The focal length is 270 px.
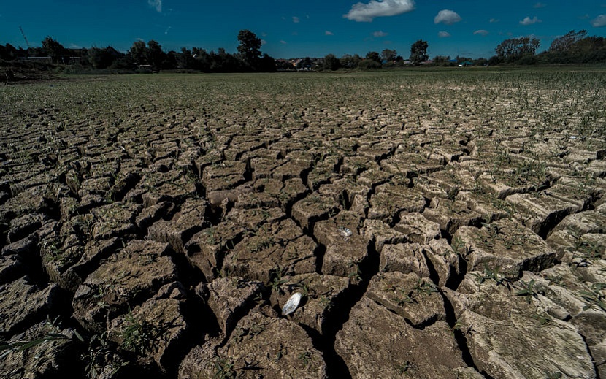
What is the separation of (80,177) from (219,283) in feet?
8.84

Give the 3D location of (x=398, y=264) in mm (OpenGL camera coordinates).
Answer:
(589, -465, -1683)

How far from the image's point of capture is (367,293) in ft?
5.03

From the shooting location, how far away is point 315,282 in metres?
1.58

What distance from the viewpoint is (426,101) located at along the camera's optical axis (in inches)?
318

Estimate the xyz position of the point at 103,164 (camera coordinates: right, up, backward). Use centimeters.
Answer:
(-251, 31, -342)

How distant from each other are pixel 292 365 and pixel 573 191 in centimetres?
274

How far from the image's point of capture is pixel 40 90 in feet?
43.6

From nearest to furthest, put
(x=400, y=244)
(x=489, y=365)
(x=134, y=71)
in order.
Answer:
(x=489, y=365) → (x=400, y=244) → (x=134, y=71)

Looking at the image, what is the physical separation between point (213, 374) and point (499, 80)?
1827cm

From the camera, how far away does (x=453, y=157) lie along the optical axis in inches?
133

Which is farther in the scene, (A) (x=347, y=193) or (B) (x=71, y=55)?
(B) (x=71, y=55)

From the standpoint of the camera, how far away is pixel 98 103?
877 centimetres

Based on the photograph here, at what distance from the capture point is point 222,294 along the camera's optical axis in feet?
5.00

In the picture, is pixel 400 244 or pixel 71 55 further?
pixel 71 55

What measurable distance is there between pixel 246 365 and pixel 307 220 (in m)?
1.19

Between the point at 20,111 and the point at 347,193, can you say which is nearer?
the point at 347,193

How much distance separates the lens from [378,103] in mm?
8148

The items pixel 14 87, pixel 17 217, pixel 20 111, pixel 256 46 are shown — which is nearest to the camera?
pixel 17 217

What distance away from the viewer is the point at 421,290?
4.88 ft

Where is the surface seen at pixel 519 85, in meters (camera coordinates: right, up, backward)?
(9.32, 4.49, -11.70)

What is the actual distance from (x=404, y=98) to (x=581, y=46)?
169ft

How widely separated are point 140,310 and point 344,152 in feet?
9.64
